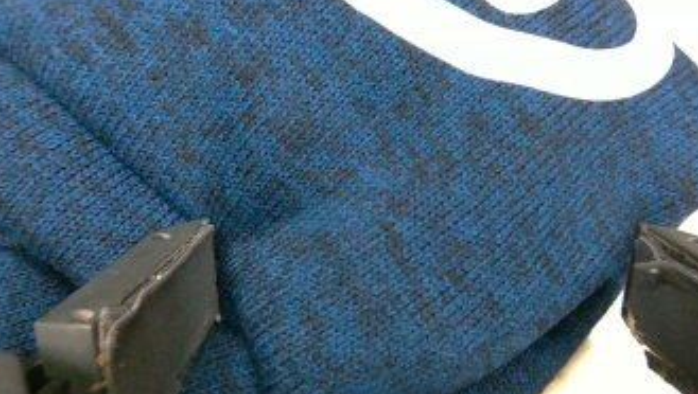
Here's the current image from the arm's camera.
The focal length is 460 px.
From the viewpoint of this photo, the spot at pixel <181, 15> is 0.125 m away.
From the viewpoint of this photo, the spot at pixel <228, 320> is 0.093 m away.
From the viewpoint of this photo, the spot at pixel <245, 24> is 0.125 m away.
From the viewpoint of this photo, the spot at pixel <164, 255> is 0.078 m away.
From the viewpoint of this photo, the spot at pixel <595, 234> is 0.095 m away.
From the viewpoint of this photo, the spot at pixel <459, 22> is 0.130 m away.
